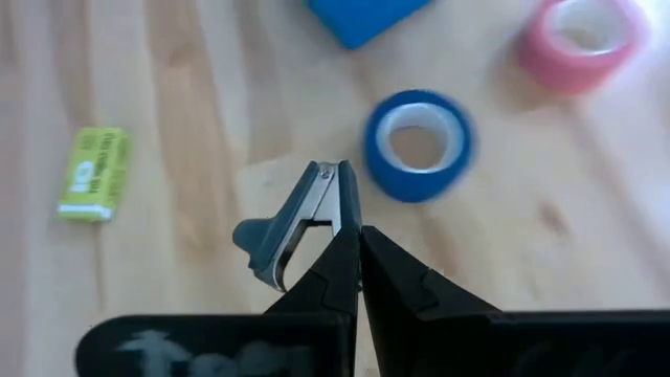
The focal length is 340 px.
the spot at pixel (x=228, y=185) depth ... 21.1 centimetres
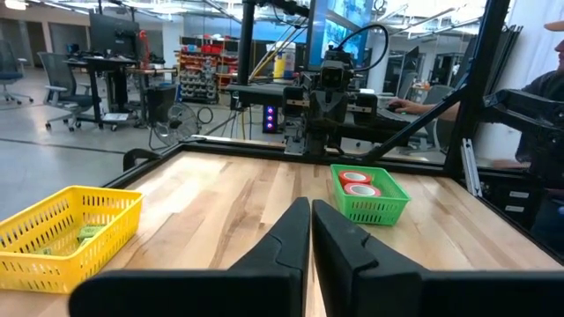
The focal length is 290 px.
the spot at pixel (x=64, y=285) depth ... 30.1 centimetres
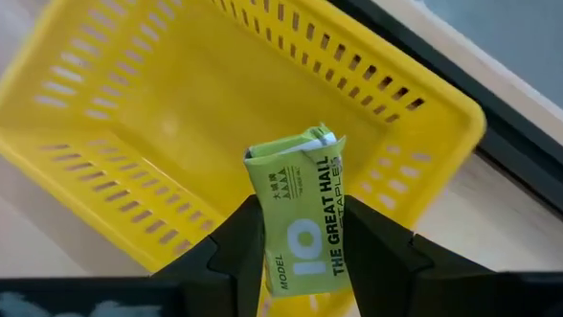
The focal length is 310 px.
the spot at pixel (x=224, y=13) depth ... 15.3 centimetres
